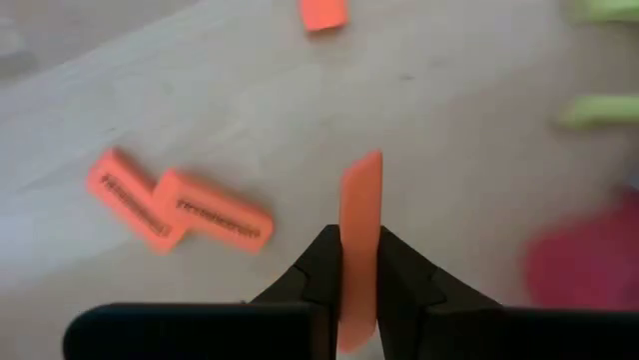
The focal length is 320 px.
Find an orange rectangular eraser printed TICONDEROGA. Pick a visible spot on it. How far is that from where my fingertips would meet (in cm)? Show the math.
Where the fingertips would meet: at (352, 240), depth ≈ 11.0 cm
Orange rectangular eraser printed TICONDEROGA: at (121, 185), depth ≈ 15.5 cm
Ahead = object depth - fingertip depth = 15.5 - 11.0 = 4.5 cm
Right of the fingertips ≈ -10.8 cm
Down from the fingertips ≈ -1.8 cm
Straight-line distance = √(ahead² + right² + down²) = √(4.5² + (-10.8)² + (-1.8)²) = 11.8 cm
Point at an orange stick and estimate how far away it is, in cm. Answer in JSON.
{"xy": [360, 206], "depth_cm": 9.0}
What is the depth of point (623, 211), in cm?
17.4
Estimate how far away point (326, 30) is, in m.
0.158
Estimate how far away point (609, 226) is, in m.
0.175
